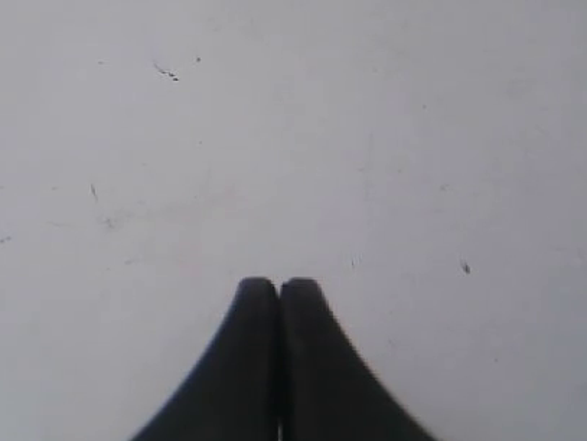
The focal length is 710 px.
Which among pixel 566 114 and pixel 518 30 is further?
pixel 518 30

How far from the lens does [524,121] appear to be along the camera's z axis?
309mm

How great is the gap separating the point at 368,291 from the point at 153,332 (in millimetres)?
73

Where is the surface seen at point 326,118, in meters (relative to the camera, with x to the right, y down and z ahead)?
(0.014, -0.043, 0.298)

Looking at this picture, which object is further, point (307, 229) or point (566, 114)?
point (566, 114)

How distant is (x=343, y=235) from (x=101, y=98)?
11.7 centimetres

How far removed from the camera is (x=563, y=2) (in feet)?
1.21

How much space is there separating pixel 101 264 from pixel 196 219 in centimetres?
3.7

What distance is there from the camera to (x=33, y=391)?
0.711 ft

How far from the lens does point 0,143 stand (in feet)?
0.89

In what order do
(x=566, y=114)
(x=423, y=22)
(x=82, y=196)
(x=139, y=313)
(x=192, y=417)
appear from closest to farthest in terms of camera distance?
1. (x=192, y=417)
2. (x=139, y=313)
3. (x=82, y=196)
4. (x=566, y=114)
5. (x=423, y=22)

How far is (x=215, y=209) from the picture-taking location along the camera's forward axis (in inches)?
10.36

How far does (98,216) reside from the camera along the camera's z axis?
0.839 ft

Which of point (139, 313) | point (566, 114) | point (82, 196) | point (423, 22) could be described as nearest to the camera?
point (139, 313)

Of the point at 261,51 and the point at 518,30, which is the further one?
the point at 518,30

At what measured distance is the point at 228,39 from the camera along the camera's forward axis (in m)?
0.32

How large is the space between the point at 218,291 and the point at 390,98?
0.12m

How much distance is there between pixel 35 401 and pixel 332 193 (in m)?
0.12

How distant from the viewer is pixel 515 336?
0.24 metres

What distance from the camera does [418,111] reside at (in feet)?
1.00

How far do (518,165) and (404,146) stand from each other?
0.05 meters

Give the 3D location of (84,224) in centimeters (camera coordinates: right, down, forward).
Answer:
(-7.5, 0.1, 25.3)

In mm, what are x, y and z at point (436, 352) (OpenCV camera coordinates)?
(46, 42, 238)
